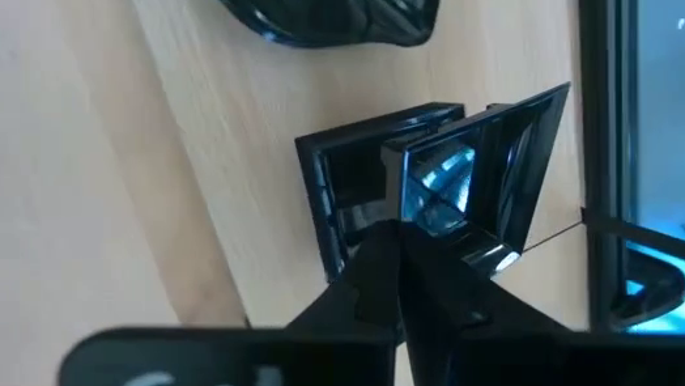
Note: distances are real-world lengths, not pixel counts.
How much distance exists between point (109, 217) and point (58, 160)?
0.034 meters

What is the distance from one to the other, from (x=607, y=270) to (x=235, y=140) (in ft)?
0.995

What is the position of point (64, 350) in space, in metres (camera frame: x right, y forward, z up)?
(-0.137, 0.213, -0.077)

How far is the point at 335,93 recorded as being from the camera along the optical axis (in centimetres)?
21.9

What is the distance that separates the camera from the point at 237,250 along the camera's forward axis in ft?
0.692

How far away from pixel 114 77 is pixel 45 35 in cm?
2.9

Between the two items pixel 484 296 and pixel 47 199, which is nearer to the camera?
pixel 484 296

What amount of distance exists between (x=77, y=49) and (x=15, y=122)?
4.1 cm

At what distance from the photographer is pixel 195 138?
20.2 centimetres

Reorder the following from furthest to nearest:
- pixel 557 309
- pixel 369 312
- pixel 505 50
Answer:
pixel 557 309, pixel 505 50, pixel 369 312

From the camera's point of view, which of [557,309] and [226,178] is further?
[557,309]

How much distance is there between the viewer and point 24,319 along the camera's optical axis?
20.3 centimetres

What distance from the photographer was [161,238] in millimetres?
215

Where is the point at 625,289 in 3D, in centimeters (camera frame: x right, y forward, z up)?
(22.7, 33.5, -7.7)

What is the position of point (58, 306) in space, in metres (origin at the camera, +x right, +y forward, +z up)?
(-0.136, 0.206, -0.054)

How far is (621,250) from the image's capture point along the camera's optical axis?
334 mm

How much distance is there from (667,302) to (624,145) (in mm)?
133

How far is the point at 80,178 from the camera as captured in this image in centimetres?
19.5

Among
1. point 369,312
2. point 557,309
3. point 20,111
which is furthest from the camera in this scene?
point 557,309

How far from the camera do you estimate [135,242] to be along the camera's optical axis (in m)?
0.210

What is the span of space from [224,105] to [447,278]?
159 millimetres

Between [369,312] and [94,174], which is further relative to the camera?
[94,174]

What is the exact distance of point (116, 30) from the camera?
0.607 ft
